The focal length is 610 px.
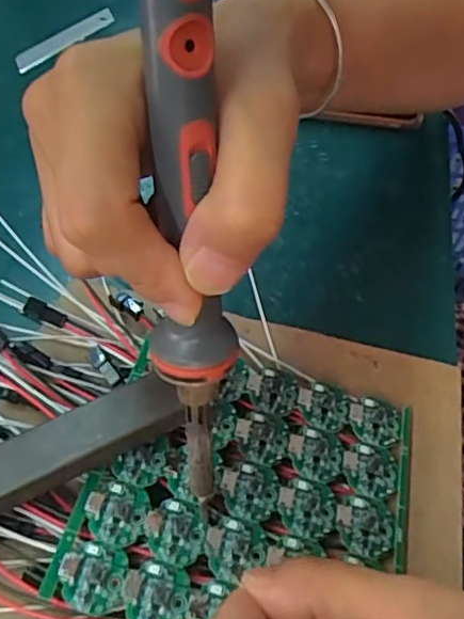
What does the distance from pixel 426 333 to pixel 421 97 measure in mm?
125

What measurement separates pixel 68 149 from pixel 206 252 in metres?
0.044

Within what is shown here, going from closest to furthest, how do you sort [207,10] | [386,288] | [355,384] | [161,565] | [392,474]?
1. [207,10]
2. [161,565]
3. [392,474]
4. [355,384]
5. [386,288]

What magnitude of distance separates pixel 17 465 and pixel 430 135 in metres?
0.310

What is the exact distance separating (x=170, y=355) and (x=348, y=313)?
0.147m

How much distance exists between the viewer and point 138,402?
0.237 meters

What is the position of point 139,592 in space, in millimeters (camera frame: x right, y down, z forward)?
(-31, 95, 220)

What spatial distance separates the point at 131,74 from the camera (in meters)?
0.154

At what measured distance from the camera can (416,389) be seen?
0.935 ft

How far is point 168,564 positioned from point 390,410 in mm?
111

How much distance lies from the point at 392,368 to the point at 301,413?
0.178 feet

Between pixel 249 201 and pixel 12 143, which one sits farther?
pixel 12 143

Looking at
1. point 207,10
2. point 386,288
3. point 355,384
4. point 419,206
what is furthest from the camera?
point 419,206

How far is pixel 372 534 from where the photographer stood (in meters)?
0.240

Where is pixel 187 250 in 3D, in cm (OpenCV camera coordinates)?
(-1.2, -1.6, 16.3)

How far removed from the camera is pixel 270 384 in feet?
0.885

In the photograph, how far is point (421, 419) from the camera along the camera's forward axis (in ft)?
0.904

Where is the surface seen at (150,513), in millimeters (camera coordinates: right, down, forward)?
(-30, 74, 234)

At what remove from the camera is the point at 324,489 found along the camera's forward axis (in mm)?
248

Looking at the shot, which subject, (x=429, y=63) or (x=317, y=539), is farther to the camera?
(x=429, y=63)

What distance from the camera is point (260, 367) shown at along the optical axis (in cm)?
27.9

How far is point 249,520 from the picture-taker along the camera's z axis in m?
0.238

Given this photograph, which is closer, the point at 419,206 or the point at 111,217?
the point at 111,217
